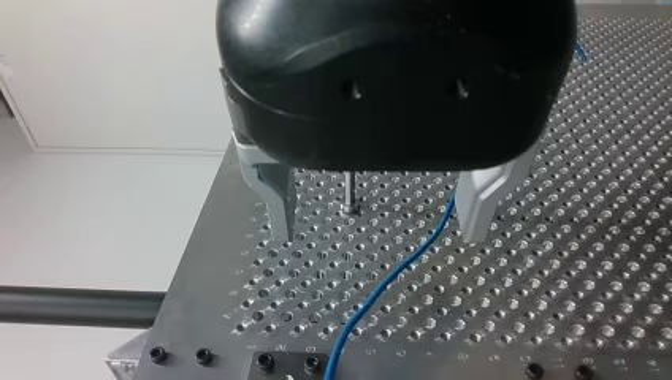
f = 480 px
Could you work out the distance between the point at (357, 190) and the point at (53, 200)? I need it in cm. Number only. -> 141.9
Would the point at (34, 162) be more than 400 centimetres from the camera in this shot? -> no
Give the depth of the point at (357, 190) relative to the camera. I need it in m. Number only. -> 0.448
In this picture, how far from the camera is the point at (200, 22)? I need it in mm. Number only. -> 1360
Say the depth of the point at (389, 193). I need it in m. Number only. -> 0.443
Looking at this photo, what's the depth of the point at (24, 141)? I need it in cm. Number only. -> 176.7
